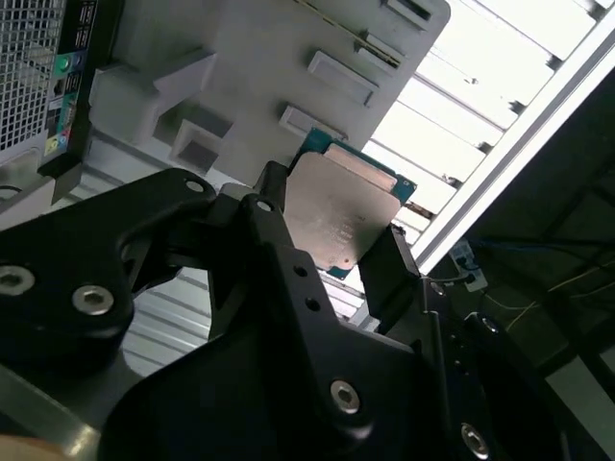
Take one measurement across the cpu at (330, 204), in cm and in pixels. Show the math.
Actual size ≈ 4.2 cm
Edge pixels: (287, 179), (380, 234)
Apparent size = √((380 − 287)² + (234 − 179)²) = 108 px
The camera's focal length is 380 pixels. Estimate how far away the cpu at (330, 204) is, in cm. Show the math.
Depth = focal length × actual size ÷ apparent size = 380 × 4.2 ÷ 108 = 14.8 cm
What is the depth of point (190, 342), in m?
0.481
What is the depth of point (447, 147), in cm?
33.6
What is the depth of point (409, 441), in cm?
6.7
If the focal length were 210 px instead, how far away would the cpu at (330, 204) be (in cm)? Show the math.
Depth = focal length × actual size ÷ apparent size = 210 × 4.2 ÷ 108 = 8.2 cm
